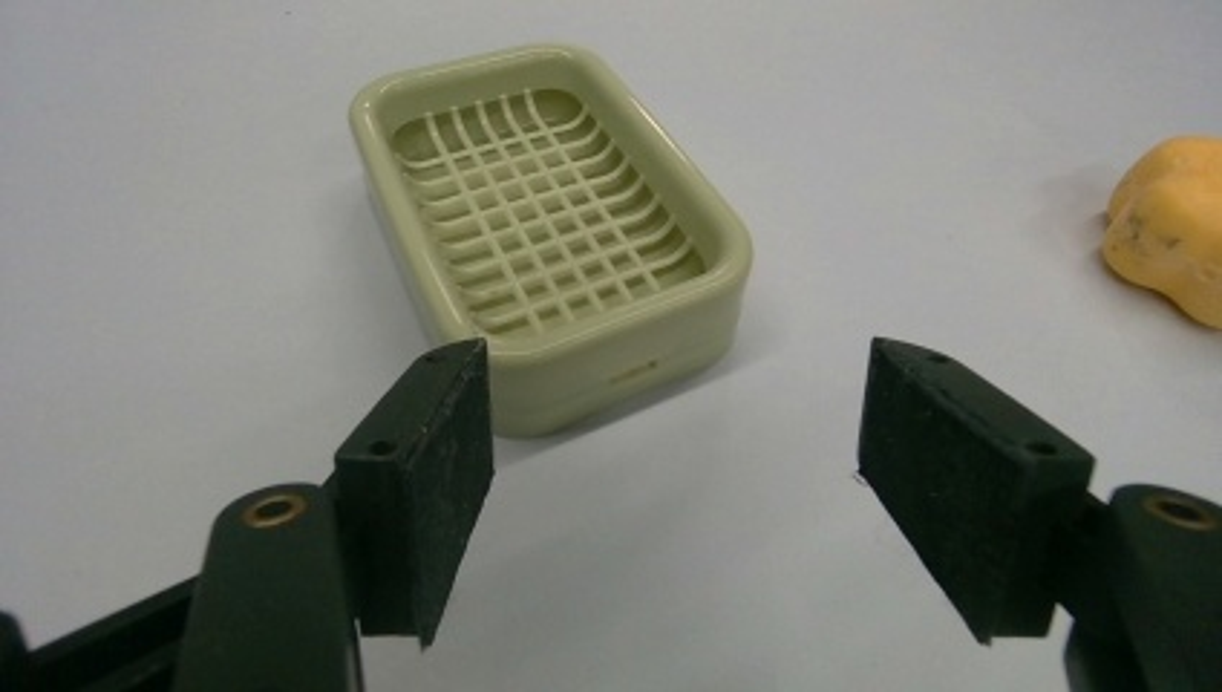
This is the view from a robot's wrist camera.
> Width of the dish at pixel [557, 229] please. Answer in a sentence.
The real width of the dish at pixel [557, 229] is roughly 8.5 centimetres.
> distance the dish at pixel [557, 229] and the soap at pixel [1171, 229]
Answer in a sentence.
The distance separating the dish at pixel [557, 229] and the soap at pixel [1171, 229] is roughly 18.2 centimetres.
